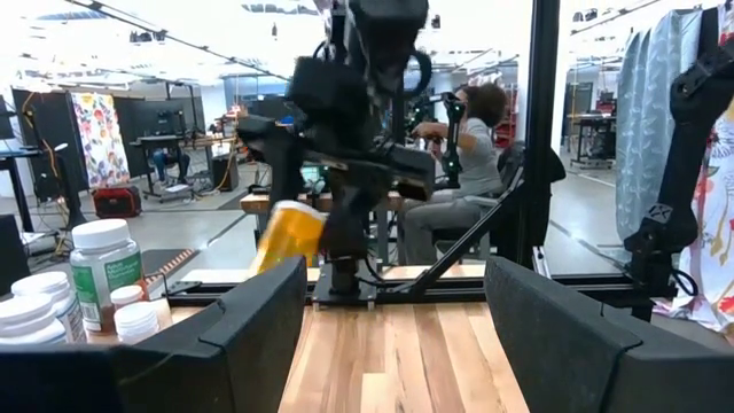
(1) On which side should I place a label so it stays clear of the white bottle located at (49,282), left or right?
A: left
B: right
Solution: B
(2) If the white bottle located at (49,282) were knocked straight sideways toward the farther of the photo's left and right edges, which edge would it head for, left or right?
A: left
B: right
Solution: B
